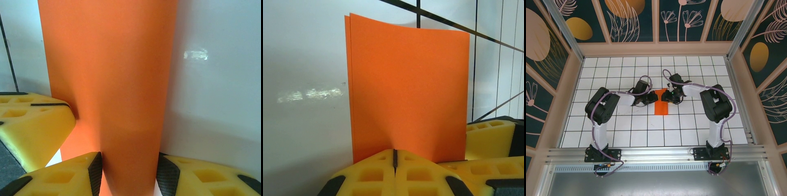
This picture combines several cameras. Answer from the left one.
how much do i slide the jaws over and up or down so they're lined up on the paper seen at (110, 73)
left: 1.1 cm and up: 5.1 cm

